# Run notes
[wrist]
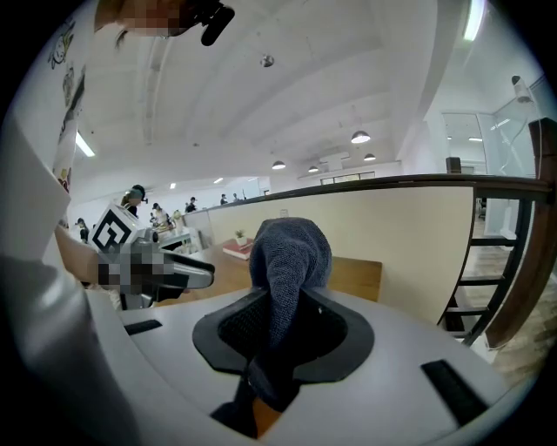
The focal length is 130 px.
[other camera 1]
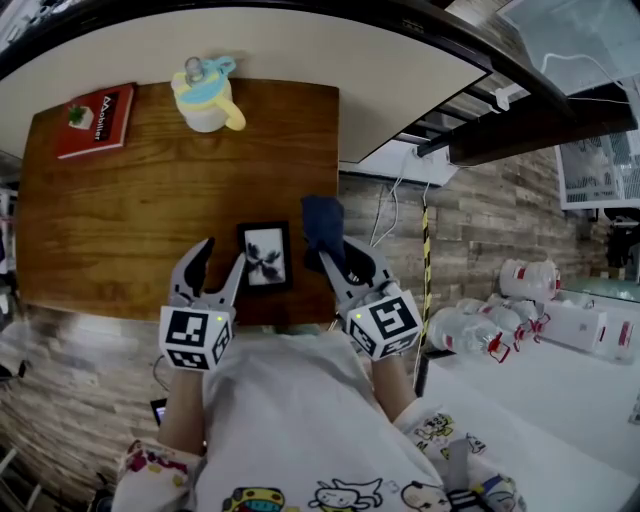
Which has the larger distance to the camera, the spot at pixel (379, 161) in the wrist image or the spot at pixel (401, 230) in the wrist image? the spot at pixel (379, 161) in the wrist image
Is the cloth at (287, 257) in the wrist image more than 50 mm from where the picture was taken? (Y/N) Y
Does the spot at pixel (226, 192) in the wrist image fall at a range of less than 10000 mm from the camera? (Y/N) Y
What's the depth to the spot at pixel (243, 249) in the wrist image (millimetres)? 652 mm
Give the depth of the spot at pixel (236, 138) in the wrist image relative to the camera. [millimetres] 4104 mm
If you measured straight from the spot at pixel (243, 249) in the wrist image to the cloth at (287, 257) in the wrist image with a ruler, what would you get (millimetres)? 606 mm
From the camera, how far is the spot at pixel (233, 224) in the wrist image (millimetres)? 955 mm
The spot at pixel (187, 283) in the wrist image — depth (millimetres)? 149 mm
